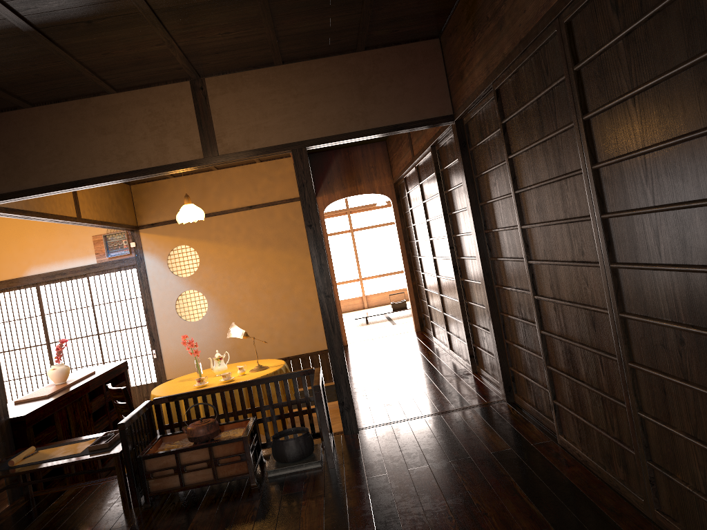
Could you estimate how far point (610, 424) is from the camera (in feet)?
8.71

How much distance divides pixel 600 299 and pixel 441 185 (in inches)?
114

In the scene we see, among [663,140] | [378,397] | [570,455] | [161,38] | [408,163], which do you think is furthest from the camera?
[408,163]

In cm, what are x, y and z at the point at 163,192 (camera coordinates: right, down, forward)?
(-250, -72, 803)

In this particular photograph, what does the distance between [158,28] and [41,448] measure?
2.77 metres

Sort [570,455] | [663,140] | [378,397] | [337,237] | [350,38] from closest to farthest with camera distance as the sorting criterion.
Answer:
[663,140] < [570,455] < [350,38] < [378,397] < [337,237]

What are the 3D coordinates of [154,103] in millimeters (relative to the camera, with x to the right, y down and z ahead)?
(-1364, -987, 4190)

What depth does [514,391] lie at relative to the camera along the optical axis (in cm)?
424

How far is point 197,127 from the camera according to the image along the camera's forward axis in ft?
13.8

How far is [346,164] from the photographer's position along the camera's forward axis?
8.14 m

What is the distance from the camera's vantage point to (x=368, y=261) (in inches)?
653

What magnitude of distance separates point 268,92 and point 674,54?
2.94 meters

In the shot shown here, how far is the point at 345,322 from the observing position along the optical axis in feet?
35.1

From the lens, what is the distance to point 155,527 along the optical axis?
3.22 meters

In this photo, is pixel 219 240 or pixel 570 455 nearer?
pixel 570 455

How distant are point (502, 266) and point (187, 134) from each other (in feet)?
7.58

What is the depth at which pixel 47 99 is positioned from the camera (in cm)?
408

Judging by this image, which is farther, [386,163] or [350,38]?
[386,163]

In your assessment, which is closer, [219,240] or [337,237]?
[219,240]

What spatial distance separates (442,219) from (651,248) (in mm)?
3449

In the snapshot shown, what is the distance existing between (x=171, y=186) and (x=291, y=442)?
16.9 ft

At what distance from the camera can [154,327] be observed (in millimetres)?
7999

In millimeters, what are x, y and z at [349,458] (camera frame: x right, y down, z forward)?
(-23, 1287, 3725)
